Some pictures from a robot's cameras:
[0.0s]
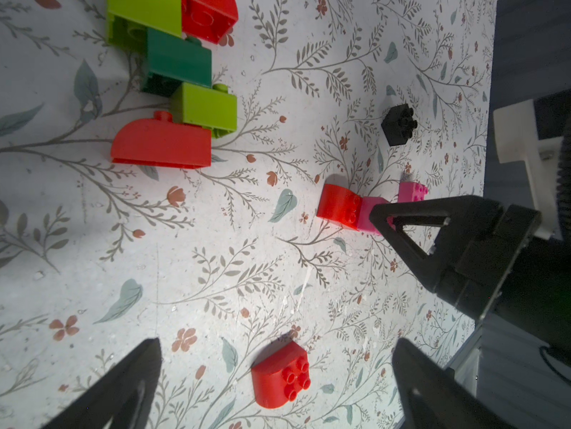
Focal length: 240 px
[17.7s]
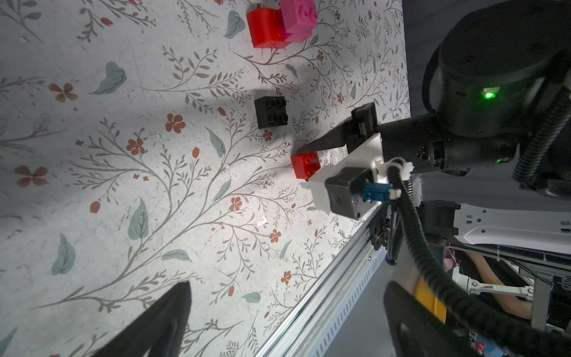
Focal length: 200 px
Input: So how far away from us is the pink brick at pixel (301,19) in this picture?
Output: 21 cm
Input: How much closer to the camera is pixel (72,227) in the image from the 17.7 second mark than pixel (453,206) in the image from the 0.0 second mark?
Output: 5 cm
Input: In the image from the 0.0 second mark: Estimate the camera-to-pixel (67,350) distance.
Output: 12 cm
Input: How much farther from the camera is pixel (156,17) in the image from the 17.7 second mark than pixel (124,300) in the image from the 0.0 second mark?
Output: 3 cm
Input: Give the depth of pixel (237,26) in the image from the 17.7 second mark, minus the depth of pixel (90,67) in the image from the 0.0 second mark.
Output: 10 cm
